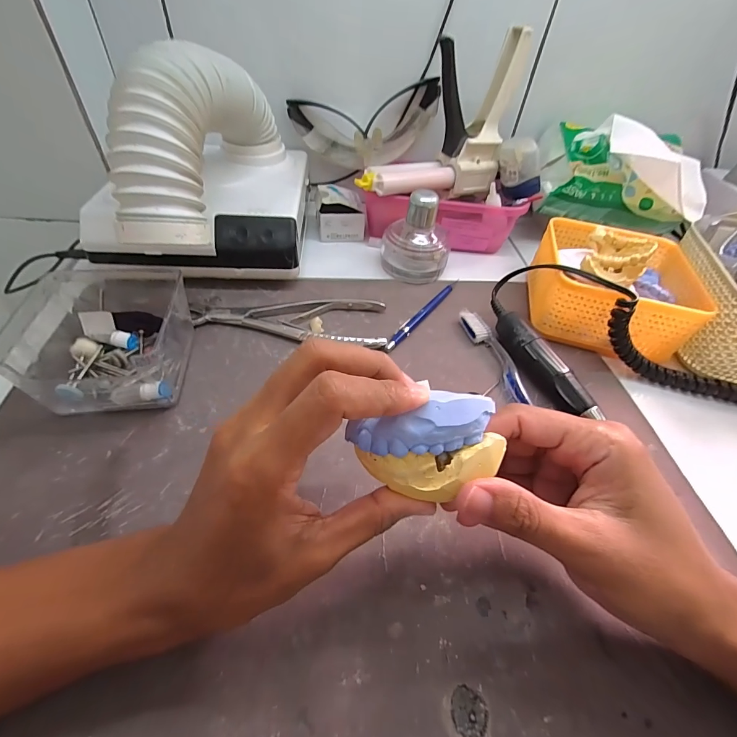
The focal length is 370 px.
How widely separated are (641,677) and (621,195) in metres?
0.46

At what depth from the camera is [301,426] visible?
12.8 centimetres

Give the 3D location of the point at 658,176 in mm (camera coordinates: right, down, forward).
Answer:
(309, -204, 390)

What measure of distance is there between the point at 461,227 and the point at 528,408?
31.6 cm

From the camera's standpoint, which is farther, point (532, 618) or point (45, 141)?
point (45, 141)

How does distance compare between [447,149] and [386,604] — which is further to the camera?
[447,149]

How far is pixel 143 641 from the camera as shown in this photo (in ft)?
0.50

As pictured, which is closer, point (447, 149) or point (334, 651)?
point (334, 651)

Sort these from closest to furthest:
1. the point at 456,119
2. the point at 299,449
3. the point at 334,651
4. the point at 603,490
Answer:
the point at 299,449 → the point at 603,490 → the point at 334,651 → the point at 456,119

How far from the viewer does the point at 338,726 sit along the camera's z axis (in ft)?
0.55

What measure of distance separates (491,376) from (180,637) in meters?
0.27

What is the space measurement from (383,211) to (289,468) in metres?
0.37

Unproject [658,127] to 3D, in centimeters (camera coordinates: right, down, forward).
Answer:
(39.5, -32.8, 49.8)

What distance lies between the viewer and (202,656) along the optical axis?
0.584 ft

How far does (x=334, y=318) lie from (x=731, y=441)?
360mm

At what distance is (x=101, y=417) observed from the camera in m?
0.26

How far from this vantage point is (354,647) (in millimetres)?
186

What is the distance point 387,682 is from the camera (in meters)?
0.18

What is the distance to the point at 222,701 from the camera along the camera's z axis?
0.554 ft

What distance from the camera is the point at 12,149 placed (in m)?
0.49

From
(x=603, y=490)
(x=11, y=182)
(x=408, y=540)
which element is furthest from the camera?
(x=11, y=182)

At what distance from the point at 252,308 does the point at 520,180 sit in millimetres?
319

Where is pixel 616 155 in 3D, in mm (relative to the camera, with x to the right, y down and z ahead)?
(278, -239, 411)
